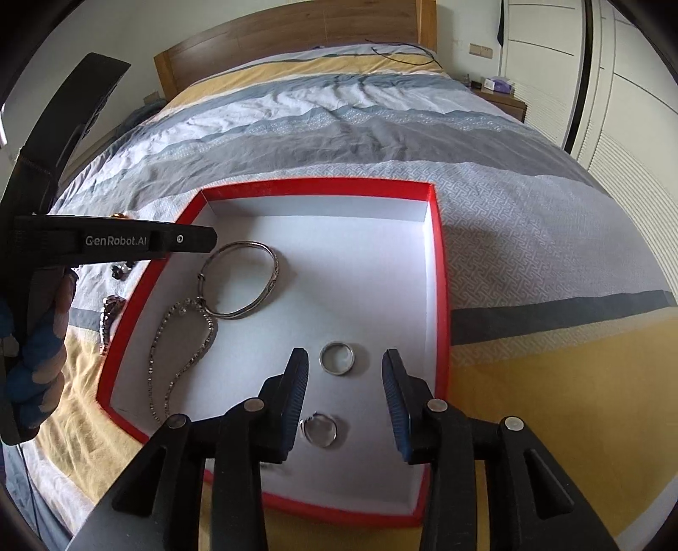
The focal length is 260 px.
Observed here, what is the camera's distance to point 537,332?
5.25 inches

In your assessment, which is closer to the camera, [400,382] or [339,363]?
[400,382]

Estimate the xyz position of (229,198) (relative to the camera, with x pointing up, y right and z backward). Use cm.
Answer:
(8.1, -10.3, -20.8)

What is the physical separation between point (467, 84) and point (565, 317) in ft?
5.358

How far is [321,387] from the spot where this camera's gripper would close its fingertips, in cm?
2.5

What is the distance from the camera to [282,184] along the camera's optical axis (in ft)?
0.634

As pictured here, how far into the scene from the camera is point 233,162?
30.6 centimetres

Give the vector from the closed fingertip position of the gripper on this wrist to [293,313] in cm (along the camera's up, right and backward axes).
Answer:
(2.0, -3.5, -3.8)

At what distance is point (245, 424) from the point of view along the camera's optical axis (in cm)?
6.6

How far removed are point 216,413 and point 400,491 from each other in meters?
0.114

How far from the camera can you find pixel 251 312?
0.560ft

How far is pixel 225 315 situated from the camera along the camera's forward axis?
16.8 cm

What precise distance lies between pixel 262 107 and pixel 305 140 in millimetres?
349

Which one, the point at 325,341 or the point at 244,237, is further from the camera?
the point at 244,237

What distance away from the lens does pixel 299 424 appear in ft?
0.419

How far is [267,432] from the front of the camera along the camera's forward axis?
68mm

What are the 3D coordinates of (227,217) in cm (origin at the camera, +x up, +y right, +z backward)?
(6.8, -11.2, -22.4)

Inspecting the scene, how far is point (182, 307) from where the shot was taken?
176mm

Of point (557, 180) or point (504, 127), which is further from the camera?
point (504, 127)

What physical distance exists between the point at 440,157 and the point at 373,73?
90.0 centimetres

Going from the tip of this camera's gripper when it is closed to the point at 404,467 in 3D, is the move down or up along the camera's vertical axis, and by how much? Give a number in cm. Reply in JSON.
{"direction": "down", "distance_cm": 5.5}

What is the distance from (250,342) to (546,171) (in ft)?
1.275

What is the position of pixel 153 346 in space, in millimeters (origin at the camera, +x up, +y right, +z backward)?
(-44, -148, -159)

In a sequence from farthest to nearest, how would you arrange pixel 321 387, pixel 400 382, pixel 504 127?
pixel 504 127
pixel 321 387
pixel 400 382

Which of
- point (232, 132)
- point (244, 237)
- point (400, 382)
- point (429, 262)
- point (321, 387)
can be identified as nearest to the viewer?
point (400, 382)

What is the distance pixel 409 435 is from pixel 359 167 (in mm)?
252

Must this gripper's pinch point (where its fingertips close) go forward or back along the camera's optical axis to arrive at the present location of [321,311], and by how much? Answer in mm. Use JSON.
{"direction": "forward", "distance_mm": 37}
